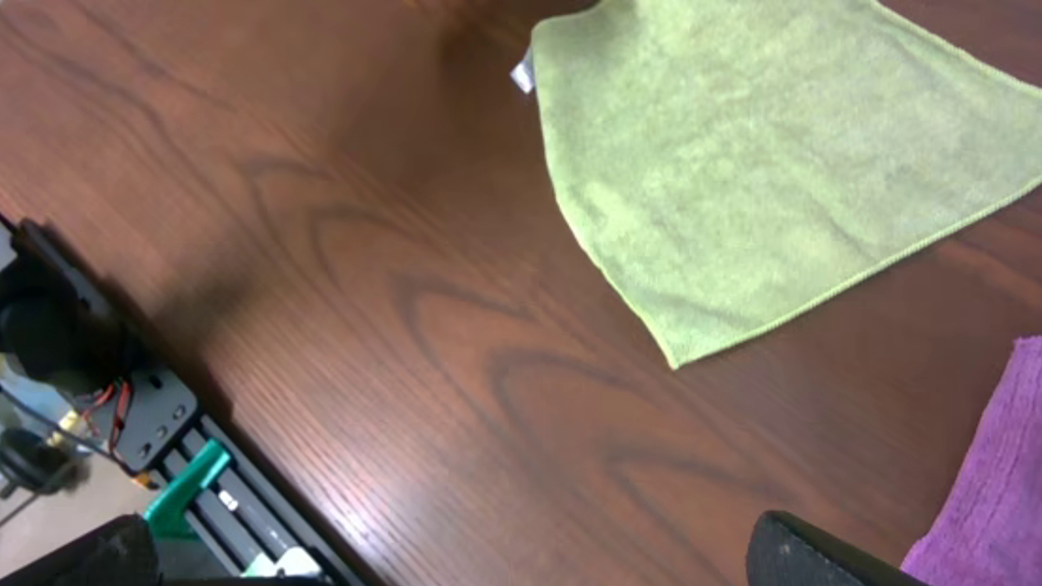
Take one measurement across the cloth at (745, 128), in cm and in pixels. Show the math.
Actual size: about 28.9 cm
Opposite edges: (569, 221), (926, 34)
Size in the image = sqrt((926 - 569)^2 + (221 - 34)^2) = 403 px
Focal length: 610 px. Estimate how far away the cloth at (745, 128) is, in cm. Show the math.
Distance = focal length * actual size / size in the image = 610 * 28.9 / 403 = 43.7 cm
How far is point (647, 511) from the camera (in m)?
0.38
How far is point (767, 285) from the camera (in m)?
0.40
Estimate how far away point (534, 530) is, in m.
0.39
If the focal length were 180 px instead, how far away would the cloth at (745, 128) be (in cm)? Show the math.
Distance = focal length * actual size / size in the image = 180 * 28.9 / 403 = 12.9 cm
